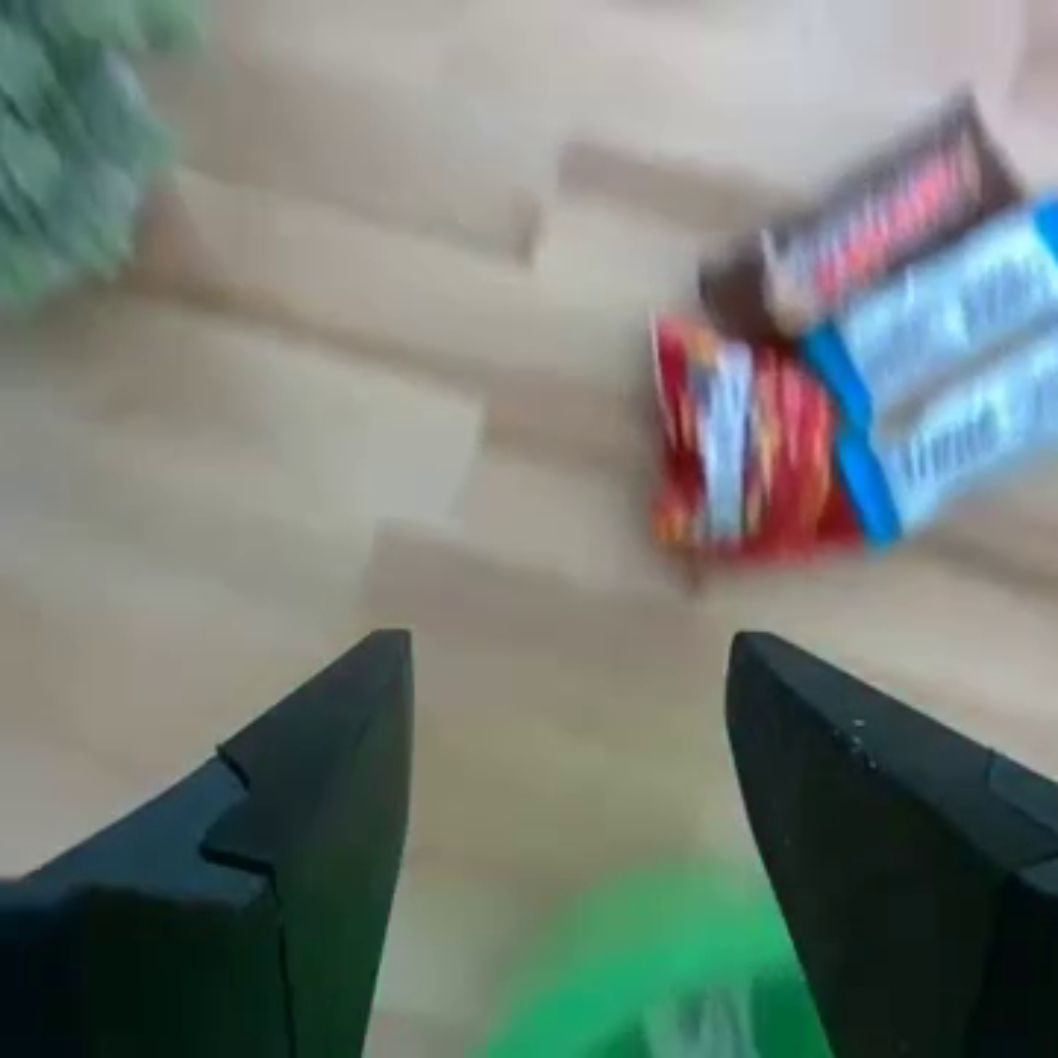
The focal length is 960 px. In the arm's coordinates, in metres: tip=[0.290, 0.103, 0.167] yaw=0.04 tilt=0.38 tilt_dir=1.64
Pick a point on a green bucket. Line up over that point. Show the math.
Green bucket: at (665, 953)
Spot straight below the gripper: (549, 595)
Error right in the picture ≈ 0.033 m
Error up in the picture ≈ -0.101 m
Picture right, in the arm's axes = (cos(yaw), sin(yaw)) = (cos(0.04), sin(0.04)) = (0.999, 0.040)
Picture up, in the arm's axes = (-sin(yaw), cos(yaw)) = (-0.040, 0.999)
Move = error right · picture right + error up · picture up = 0.033 · (0.999, 0.040) + (-0.101) · (-0.040, 0.999) = (0.037, -0.100) m
Target = tip + move = (0.290, 0.103) + (0.037, -0.100) = (0.327, 0.003) m
Length of the move = √(0.037² + (-0.100)²) = 0.107 m
Lined up already (within 0.02 m)? 0.107 ≥ 0.02, so no
